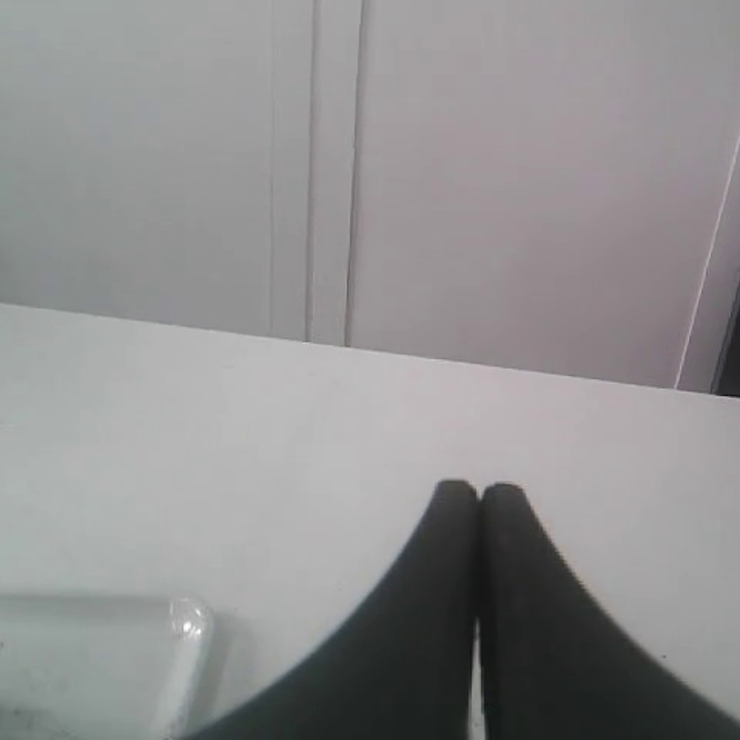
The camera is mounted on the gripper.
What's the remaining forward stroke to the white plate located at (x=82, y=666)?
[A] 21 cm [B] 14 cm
[A]
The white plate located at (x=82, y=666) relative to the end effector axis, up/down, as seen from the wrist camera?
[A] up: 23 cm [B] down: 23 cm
[B]
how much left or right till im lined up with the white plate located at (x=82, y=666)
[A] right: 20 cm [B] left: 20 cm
[B]
